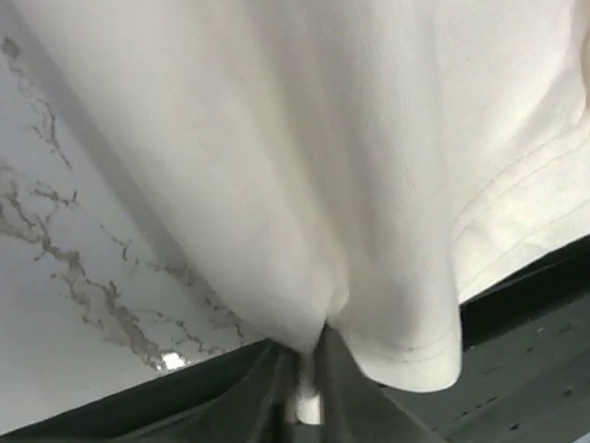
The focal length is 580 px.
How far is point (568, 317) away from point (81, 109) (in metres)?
0.20

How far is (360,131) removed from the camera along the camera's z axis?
0.11 m

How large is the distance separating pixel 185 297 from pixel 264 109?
0.04 metres

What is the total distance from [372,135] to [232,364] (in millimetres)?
69

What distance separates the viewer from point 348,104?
104mm

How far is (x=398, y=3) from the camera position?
0.10 meters

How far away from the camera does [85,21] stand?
8.5 cm

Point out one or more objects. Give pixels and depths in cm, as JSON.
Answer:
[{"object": "black base rail", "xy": [567, 317], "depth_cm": 22.2}, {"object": "white t-shirt", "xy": [317, 112], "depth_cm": 10.8}]

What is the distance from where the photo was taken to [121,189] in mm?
105

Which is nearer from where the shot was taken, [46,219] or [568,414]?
[46,219]

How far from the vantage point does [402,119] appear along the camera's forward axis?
10.5cm

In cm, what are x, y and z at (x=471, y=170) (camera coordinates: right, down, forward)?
(4.4, -1.3, 14.4)

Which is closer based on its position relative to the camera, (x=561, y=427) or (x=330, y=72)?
(x=330, y=72)

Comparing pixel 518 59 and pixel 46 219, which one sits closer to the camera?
pixel 46 219

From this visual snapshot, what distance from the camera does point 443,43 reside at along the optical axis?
0.397ft

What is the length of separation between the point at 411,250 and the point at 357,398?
38 millimetres

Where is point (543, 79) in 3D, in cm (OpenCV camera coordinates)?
(6.0, -3.4, 13.9)

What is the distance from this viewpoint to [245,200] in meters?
0.11
